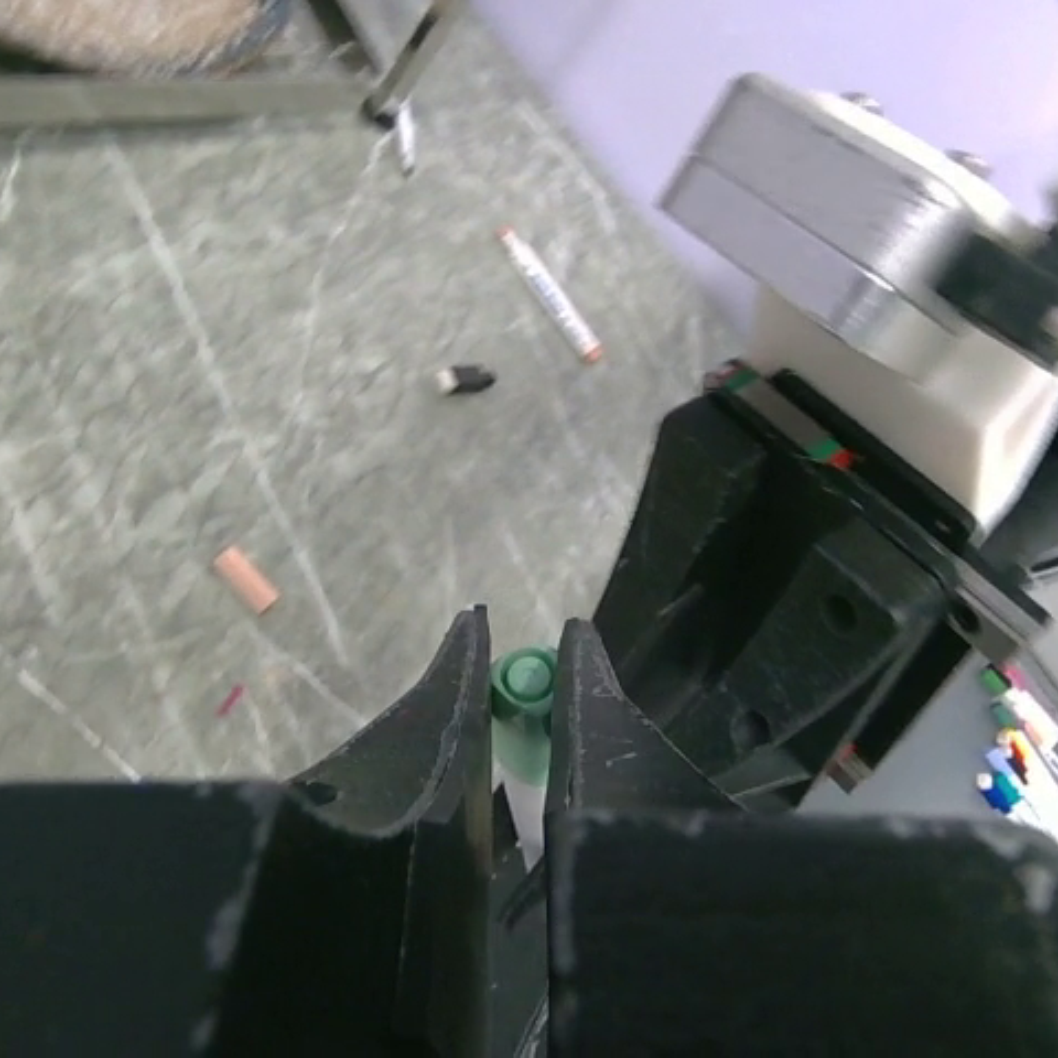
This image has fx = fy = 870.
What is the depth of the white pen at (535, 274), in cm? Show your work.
Actual size ≈ 11.1 cm
Edges: (503, 229), (596, 358)
Size in pixels = sqrt((596 - 503)^2 + (358 - 229)^2) = 159 px
Distance = focal length * actual size / size in pixels = 870 * 11.1 / 159 = 60.7 cm
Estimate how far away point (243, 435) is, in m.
0.410
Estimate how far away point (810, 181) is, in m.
0.114
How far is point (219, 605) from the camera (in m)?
0.370
